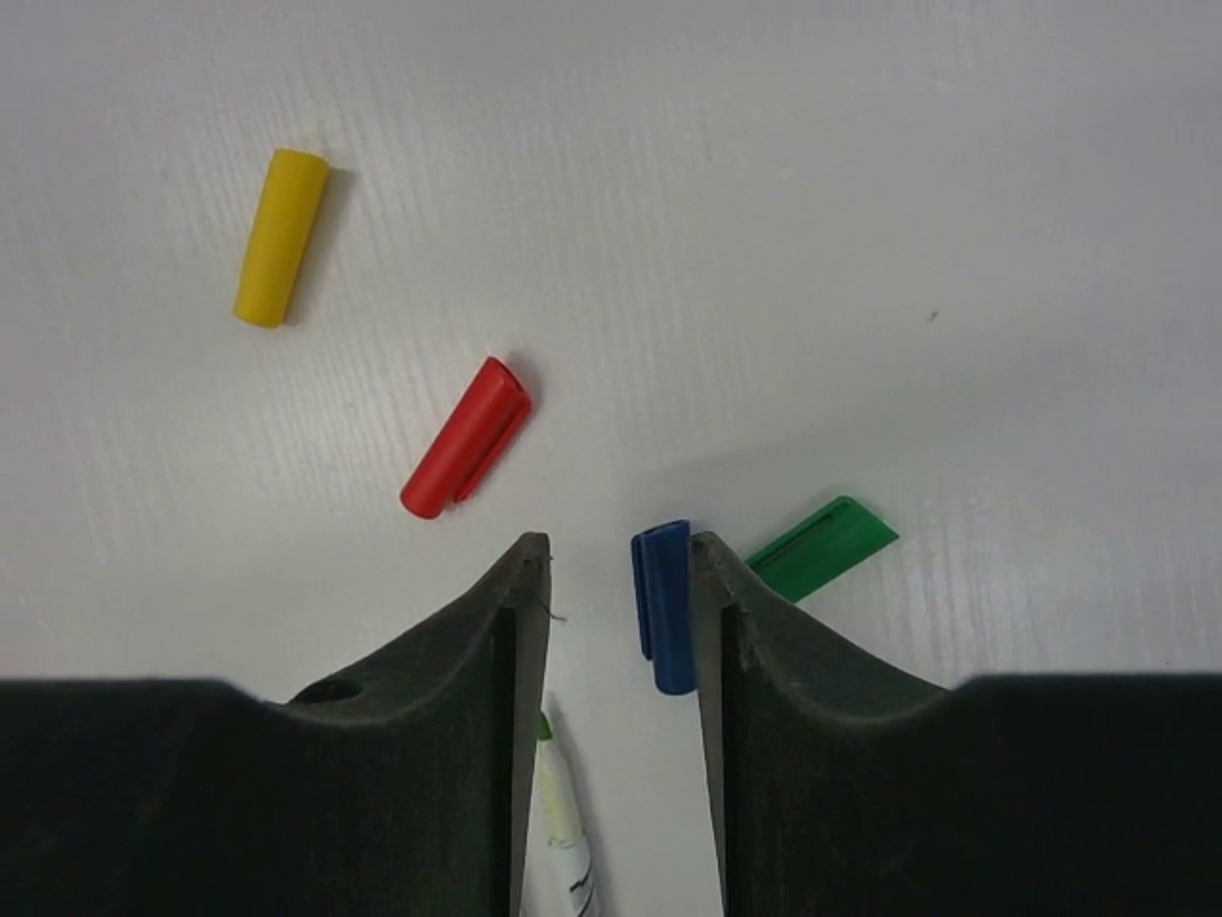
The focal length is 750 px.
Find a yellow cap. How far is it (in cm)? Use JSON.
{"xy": [294, 182], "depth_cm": 16.9}
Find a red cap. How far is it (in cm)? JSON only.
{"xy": [493, 405], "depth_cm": 17.1}
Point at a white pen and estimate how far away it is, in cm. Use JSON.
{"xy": [566, 839], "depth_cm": 19.2}
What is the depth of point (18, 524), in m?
0.206
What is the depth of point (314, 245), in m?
0.180
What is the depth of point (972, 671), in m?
0.176
